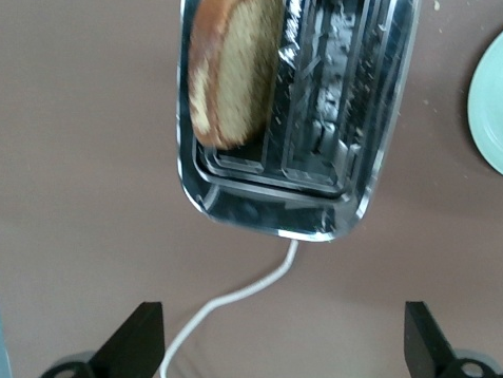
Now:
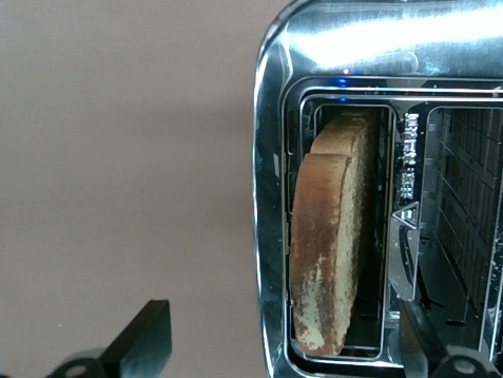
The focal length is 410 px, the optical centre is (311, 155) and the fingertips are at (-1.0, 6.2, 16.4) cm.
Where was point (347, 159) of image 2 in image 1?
out of view
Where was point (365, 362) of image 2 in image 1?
[253, 176]
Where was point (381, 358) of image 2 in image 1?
[265, 173]
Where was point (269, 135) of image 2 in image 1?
out of view
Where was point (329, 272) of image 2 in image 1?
[214, 66]
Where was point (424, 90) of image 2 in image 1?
out of view
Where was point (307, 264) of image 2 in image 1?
[199, 57]
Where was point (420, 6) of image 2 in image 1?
out of view
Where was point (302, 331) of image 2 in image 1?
[194, 113]
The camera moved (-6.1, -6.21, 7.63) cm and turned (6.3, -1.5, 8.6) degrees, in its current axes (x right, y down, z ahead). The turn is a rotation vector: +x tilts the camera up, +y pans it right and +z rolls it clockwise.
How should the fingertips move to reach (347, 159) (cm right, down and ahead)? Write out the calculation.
Same point in image 1: out of view, so can't triangulate
Estimated depth ≈ 17.5 cm
Right of the camera = (x − centre x) × depth / focal length = (347 − 311) × 17.5 / 410 = 1.5 cm
Down from the camera = (y − centre y) × depth / focal length = (159 − 155) × 17.5 / 410 = 0.2 cm
Offset = (right, down, depth) − fingertips = (1.5, 0.2, 17.5) − (-1.0, 6.2, 16.4) = (2.5, -6.0, 1.1) cm
Would the fingertips close on that exact spot? no
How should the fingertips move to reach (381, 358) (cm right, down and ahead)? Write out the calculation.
Same point in image 1: (265, 173)
Lens distortion: small
Corrected for the turn = (265, 173) rotated by (-6.3, 1.5, -8.6) degrees = (282, 224)
Disparity in y = 224 − 358 = -134 px
Pixels from centre = 224 − 155 = 69 px
Depth = (focal length × move down − pixels from centre × move ahead) / disparity = (410 × (-6.21) − 69 × 7.63) / (-134) = (-2546.1 − 526.47) / (-134) = -3072.57 / (-134) = 22.9 cm
Right of the camera = (x − centre x) × depth / focal length = (381 − 311) × 22.9 / 410 = 3.9 cm
Down from the camera = (y − centre y) × depth / focal length = (358 − 155) × 22.9 / 410 = 11.3 cm
Offset = (right, down, depth) − fingertips = (3.9, 11.3, 22.9) − (-1.0, 6.2, 16.4) = (4.9, 5.1, 6.5) cm
Would the fingertips close on that exact spot? no
